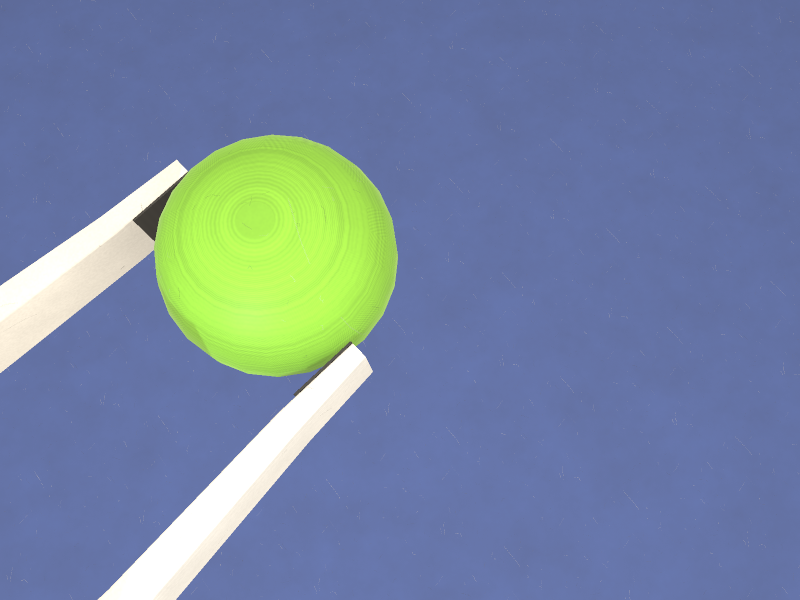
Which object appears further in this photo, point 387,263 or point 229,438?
point 229,438

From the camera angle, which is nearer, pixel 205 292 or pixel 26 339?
pixel 205 292

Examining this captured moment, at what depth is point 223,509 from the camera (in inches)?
8.57

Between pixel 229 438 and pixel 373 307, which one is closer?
pixel 373 307

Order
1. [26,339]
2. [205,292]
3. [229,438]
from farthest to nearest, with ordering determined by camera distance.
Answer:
[229,438] → [26,339] → [205,292]

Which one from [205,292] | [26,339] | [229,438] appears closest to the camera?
[205,292]

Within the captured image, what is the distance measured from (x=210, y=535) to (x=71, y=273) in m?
0.08

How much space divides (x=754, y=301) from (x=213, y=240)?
108.5 centimetres

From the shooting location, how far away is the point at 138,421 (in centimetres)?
110.4

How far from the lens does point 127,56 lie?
133.1 centimetres

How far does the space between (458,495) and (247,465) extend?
875 mm

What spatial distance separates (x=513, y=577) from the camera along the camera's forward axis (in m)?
1.03

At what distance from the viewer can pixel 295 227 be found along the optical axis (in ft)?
0.69

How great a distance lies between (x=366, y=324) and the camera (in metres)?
0.23

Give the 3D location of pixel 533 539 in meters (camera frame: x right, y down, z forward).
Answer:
(0.156, 0.281, 1.047)

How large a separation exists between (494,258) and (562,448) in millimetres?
269

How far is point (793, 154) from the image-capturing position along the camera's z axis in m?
1.26

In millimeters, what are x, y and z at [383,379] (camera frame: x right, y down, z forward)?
(-21, 100, 1126)

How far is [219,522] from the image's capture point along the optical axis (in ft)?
0.71

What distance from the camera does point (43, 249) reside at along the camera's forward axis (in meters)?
1.20

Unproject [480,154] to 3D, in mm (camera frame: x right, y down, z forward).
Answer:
(114, -206, 1262)

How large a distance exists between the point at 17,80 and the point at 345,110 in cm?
48.6

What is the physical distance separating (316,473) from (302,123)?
0.51 m
